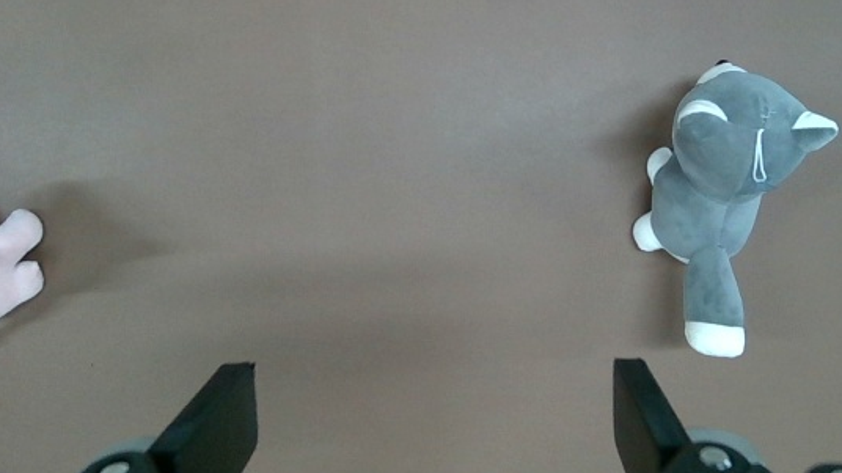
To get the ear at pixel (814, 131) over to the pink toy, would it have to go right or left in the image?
left
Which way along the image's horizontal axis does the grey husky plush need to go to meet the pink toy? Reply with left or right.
left
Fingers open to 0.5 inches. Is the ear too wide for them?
yes
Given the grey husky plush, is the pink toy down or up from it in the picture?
down
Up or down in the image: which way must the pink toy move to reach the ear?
up
